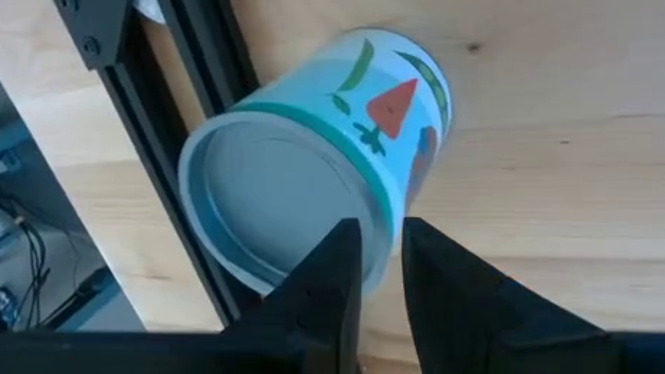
Input: Lateral shift needed to align the end effector with the pink-and-teal can seen at (315, 156), in meters?
Output: Approximately 0.015 meters left.
Input: How far is the pink-and-teal can seen at (315, 156) beyond where the jaws currently end, along the gripper axis, in meters?
Output: Something like 0.018 meters.
